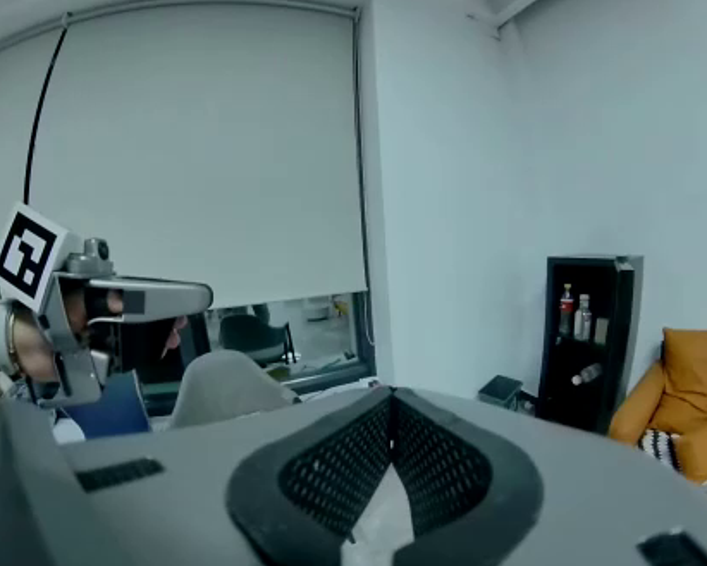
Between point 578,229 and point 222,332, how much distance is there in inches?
90.81

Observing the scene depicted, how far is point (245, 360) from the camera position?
99.8 cm

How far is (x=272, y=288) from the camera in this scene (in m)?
1.192

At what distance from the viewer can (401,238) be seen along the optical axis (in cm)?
113.8

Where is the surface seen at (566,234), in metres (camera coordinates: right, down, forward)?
(1.226, -0.268, 1.177)

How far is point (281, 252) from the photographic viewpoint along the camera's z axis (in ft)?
3.911

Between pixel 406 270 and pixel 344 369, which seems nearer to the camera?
pixel 406 270

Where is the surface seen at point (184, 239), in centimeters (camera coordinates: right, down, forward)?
(-74.5, -17.6, 105.9)

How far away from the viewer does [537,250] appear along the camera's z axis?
4.400 feet

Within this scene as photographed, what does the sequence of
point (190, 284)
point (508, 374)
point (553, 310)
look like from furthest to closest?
1. point (508, 374)
2. point (553, 310)
3. point (190, 284)

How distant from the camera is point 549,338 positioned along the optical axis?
1058 mm

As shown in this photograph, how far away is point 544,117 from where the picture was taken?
1.136 metres

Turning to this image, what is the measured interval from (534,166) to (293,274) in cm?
155.0

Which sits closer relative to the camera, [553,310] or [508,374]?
[553,310]

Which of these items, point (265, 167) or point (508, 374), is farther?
point (508, 374)

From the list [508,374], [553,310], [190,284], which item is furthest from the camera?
[508,374]

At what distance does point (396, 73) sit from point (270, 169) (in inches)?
30.95

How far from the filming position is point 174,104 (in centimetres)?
95.9

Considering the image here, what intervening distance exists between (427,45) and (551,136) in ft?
3.011

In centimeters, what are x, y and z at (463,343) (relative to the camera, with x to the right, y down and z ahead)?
(58.8, 33.6, 130.9)

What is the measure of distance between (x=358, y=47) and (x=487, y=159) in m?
1.010

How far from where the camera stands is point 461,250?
4.116 feet

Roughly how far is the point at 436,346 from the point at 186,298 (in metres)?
1.215
